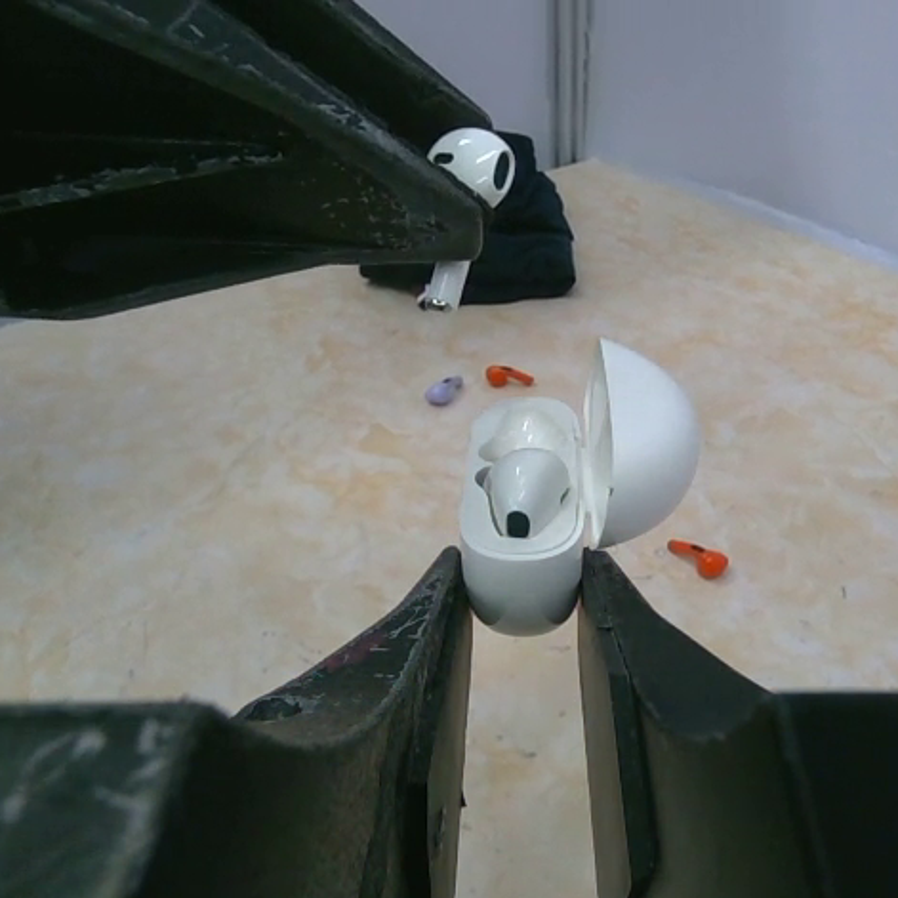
Right or left: which way would the white charging case at pixel (632, 466) need to move to be horizontally centred in the frame? Format: JSON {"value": "left"}
The spot occupied by the white earbud at pixel (529, 477) is where the white charging case at pixel (632, 466) needs to end up; what move in the camera's left/right, up/down and forward/back directions gets it there? Answer in mm. Use signs: + is right and up and forward. Format: JSON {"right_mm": -16, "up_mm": -2, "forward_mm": 8}
Would a finger opening of 29 millimetres be wide enough for the white earbud? Format: JSON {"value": true}
